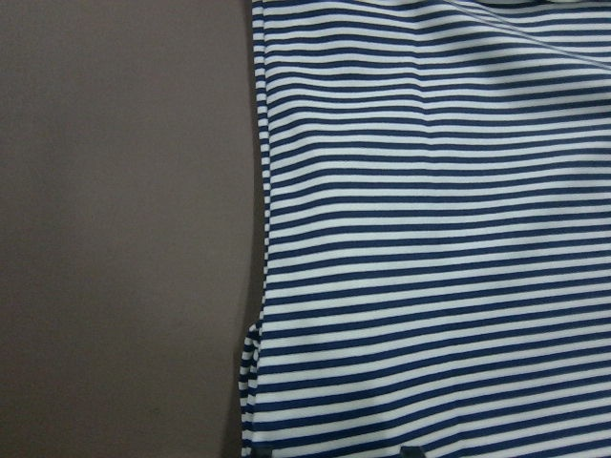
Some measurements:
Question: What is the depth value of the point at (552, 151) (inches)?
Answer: 9.0 inches.

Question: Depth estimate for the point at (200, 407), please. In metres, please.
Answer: 0.180 metres.

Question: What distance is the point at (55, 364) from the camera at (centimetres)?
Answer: 17.7 centimetres.

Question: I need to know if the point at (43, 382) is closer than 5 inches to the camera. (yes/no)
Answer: No.

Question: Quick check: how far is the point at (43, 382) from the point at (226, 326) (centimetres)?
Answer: 7.4 centimetres.

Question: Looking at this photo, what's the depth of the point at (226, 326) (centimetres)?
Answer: 18.8 centimetres.

